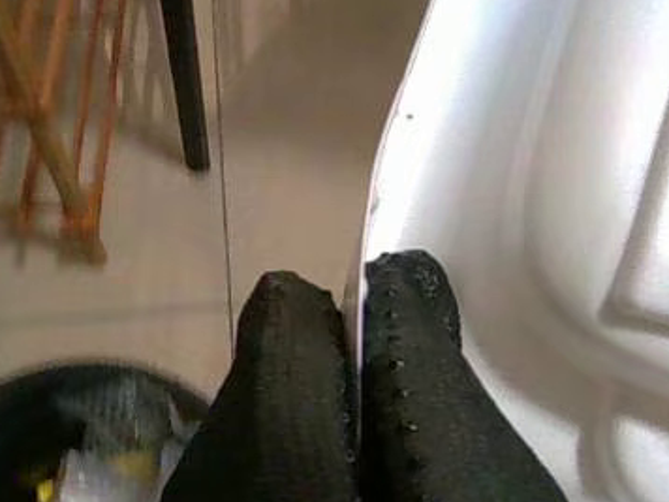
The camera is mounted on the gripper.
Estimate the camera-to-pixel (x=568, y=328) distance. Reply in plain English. Pixel (x=568, y=328) lies at roughly 9.0 centimetres from the camera.
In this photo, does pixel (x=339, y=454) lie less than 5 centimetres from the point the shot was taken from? no
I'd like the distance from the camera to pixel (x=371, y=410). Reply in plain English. The camera is separated from pixel (x=371, y=410) by 7.1 centimetres.
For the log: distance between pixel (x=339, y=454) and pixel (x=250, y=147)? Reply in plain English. The Euclidean distance from pixel (x=339, y=454) to pixel (x=250, y=147) measures 76.8 centimetres.
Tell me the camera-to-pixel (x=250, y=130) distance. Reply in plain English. Pixel (x=250, y=130) is at a depth of 82.3 centimetres.
